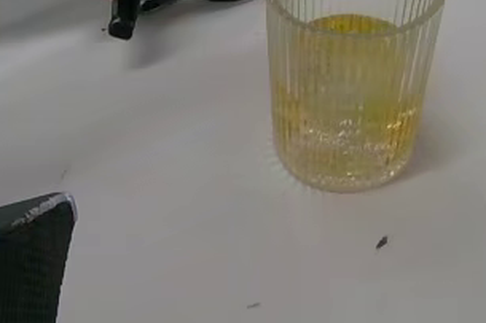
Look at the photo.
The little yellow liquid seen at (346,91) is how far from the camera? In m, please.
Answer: The little yellow liquid seen at (346,91) sits about 0.239 m away.
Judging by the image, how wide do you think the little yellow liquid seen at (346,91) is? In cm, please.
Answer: About 6.1 cm, judging by the image.
